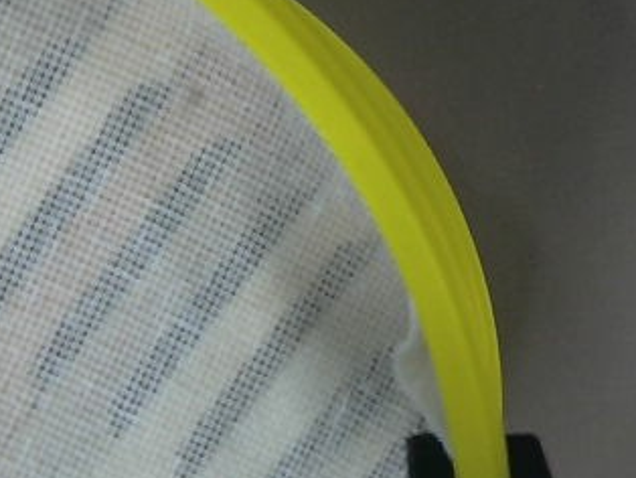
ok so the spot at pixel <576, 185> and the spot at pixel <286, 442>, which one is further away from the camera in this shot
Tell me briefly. The spot at pixel <576, 185>, I'd say.
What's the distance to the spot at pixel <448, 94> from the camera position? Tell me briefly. The camera is 9.4 inches from the spot at pixel <448, 94>.
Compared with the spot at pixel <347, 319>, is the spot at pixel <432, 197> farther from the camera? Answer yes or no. No.
